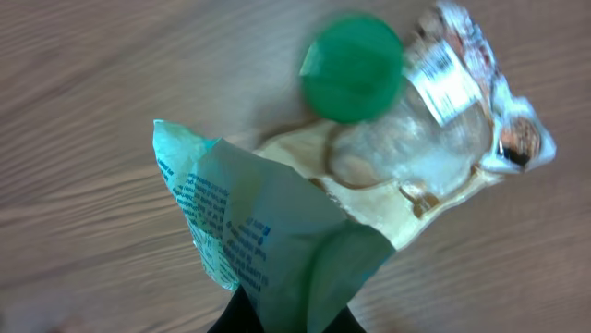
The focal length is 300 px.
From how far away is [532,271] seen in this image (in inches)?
11.61

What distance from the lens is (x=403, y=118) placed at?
240mm

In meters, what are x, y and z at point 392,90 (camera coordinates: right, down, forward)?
(0.060, -0.045, 0.179)

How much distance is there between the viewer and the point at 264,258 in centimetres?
7.3

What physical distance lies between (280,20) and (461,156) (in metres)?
0.185

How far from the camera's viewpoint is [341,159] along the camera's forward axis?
0.259 metres

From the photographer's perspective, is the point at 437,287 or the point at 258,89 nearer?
the point at 258,89

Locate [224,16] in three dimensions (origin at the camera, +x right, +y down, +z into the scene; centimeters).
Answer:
(-5.6, -12.3, 24.7)

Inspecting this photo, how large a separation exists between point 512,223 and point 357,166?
0.165 meters

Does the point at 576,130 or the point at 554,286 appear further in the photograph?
the point at 554,286

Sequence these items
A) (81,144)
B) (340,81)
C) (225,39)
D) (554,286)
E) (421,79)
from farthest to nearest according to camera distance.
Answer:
(554,286)
(81,144)
(225,39)
(421,79)
(340,81)

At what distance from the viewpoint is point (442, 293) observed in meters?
0.303

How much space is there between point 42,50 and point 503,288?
0.486 m

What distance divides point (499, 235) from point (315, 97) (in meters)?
0.239

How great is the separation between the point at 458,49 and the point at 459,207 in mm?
142

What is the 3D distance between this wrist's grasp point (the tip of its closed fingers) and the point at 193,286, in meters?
0.253

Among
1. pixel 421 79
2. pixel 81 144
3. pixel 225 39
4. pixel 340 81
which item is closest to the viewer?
pixel 340 81

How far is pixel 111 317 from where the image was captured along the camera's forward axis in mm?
319

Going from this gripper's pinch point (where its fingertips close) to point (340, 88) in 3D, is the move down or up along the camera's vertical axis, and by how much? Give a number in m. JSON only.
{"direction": "up", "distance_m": 0.081}

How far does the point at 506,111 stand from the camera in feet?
0.788

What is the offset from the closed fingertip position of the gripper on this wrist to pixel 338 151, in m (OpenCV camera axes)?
(0.039, -0.047, 0.163)

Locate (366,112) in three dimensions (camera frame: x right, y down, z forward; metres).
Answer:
(0.045, -0.032, 0.184)

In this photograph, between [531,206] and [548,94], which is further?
[531,206]

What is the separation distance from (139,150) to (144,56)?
83mm

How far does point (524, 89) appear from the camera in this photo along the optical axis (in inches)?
10.01

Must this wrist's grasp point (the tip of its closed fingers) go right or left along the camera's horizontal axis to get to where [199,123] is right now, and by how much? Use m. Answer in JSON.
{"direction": "left", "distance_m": 0.083}

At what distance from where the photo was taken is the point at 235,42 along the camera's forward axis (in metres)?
0.251
